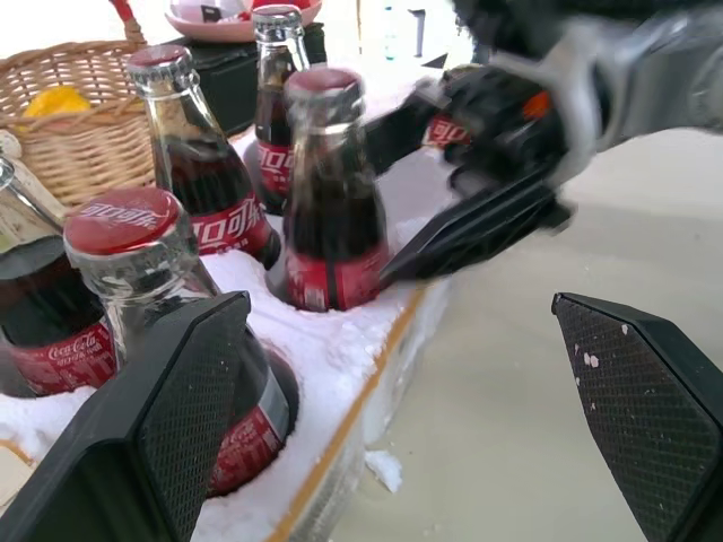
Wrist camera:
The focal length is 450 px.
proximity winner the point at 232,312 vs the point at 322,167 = The point at 232,312.
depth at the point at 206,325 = 3.1in.
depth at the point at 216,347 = 3.3in.
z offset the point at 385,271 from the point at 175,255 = 2.2in.
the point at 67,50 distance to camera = 18.7in.
